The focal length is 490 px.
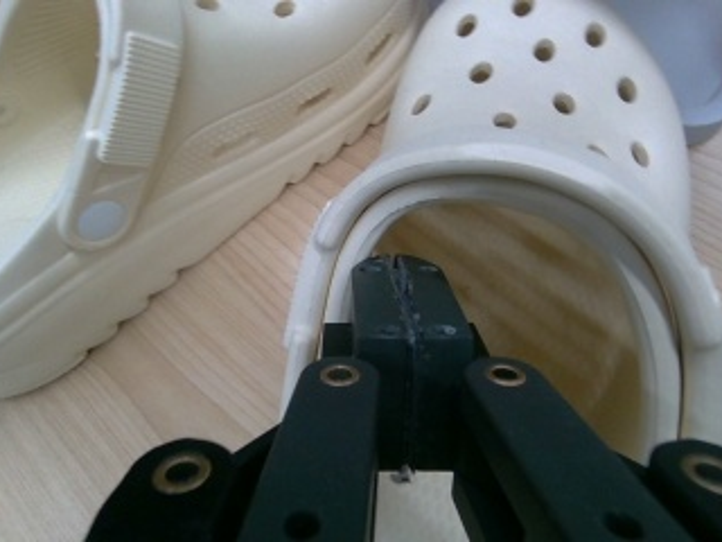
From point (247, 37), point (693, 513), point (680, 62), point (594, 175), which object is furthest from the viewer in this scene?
point (680, 62)

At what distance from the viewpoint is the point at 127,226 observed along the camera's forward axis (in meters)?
0.165

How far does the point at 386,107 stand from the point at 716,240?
142 millimetres

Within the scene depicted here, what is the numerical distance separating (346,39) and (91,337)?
0.493 ft

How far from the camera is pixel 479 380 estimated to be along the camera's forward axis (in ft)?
0.232

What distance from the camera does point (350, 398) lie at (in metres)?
0.067

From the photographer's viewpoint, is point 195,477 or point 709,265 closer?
point 195,477

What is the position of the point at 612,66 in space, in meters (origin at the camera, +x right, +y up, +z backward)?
(0.070, 0.057, -0.137)

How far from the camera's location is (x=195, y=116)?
0.527 ft

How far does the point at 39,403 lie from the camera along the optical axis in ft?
0.623

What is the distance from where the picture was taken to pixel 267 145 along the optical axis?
0.628 ft

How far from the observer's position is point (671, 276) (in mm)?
90

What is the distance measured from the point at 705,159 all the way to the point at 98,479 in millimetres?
265

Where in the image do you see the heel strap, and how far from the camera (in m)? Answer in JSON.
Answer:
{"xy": [508, 186], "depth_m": 0.093}

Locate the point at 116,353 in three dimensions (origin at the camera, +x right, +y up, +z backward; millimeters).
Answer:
(-98, -33, -194)

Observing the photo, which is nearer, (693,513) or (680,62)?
(693,513)

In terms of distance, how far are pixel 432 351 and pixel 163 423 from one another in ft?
0.464

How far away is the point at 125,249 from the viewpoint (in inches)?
6.76
